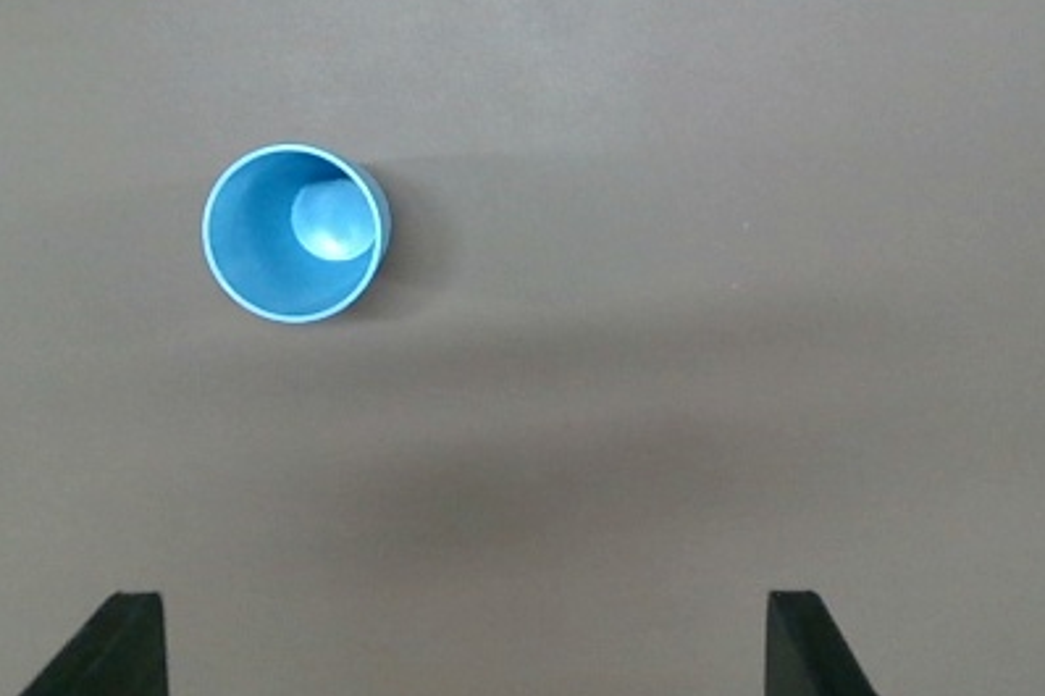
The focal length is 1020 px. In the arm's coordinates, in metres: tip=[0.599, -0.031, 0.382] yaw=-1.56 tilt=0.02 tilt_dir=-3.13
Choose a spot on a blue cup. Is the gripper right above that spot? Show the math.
Blue cup: pixel (298, 235)
Spot straight below the gripper: (515, 265)
Gap right in the image ≈ -0.117 m
Gap up in the image ≈ 0.019 m
Image right, in the arm's axes = (cos(yaw), sin(yaw)) = (cos(-1.56), sin(-1.56)) = (0.011, -1.000)
Image up, in the arm's axes = (-sin(yaw), cos(yaw)) = (1.000, 0.011)
Move = gap right × image right + gap up × image up = -0.117 × (0.011, -1.000) + 0.019 × (1.000, 0.011) = (0.018, 0.117) m
Goal = tip + move = (0.599, -0.031) + (0.018, 0.117) = (0.617, 0.086) m
Length of the move = √(0.018² + 0.117²) = 0.118 m
Lined up (within 0.02 m)? 0.118 ≥ 0.02, so no
